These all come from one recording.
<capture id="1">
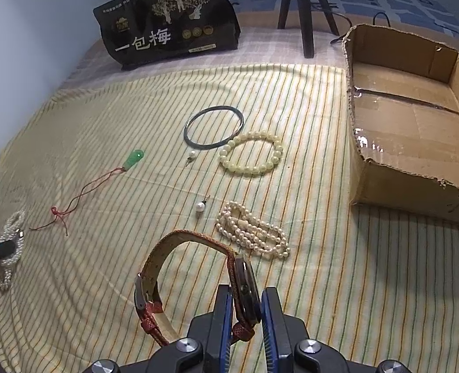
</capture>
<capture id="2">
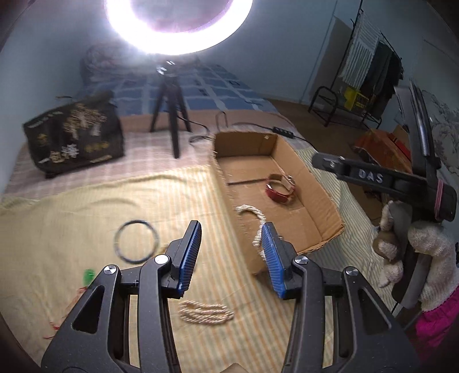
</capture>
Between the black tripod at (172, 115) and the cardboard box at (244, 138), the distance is 161 millimeters.
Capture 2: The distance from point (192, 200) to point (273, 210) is 146 millimeters.
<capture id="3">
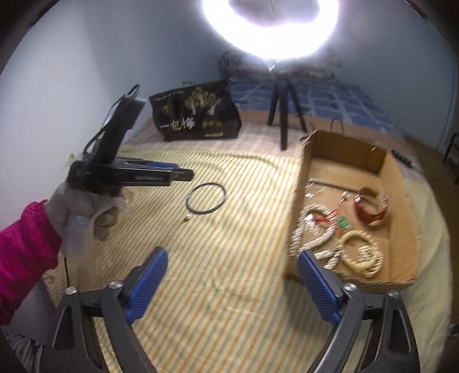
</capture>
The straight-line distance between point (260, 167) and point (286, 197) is 85 millimeters.
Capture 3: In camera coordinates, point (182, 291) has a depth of 196 millimeters.
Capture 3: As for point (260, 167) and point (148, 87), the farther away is point (148, 87).
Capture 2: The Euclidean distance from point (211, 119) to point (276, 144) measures 219 millimeters.
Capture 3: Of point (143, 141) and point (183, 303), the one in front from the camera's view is point (183, 303).
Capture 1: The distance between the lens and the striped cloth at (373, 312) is 166 millimeters.
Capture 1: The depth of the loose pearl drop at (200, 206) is 247 millimeters.
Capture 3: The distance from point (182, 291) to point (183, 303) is 16 millimeters.
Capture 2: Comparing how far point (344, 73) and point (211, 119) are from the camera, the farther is point (344, 73).
